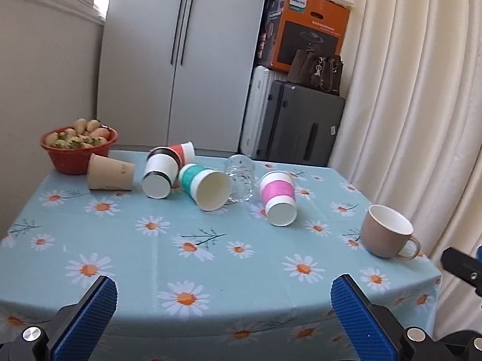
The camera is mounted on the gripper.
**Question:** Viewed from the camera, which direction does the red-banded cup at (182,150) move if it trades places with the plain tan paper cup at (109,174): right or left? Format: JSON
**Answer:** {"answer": "left"}

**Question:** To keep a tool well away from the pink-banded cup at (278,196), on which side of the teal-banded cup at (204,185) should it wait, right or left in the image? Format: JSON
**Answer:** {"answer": "left"}

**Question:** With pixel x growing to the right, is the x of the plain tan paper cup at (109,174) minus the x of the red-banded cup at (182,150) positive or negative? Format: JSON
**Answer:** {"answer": "negative"}

